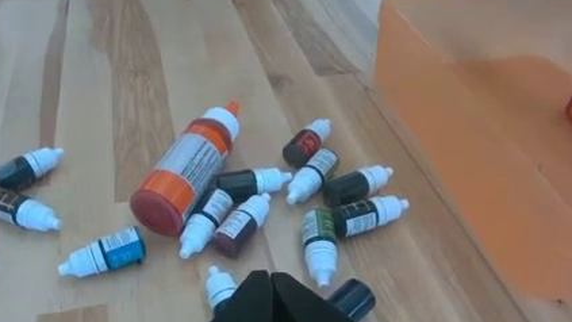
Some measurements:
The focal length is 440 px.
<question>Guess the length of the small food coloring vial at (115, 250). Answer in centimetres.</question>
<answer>Somewhere around 4.8 centimetres.</answer>
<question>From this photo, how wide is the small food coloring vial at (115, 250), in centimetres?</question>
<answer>I'd estimate 1.8 centimetres.</answer>
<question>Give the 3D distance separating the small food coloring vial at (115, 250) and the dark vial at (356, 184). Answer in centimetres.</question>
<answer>roughly 15.1 centimetres</answer>
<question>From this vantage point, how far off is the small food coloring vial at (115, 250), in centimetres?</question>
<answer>Roughly 24.3 centimetres.</answer>
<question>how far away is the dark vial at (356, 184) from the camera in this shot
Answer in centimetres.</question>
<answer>Looks like 27.5 centimetres.</answer>
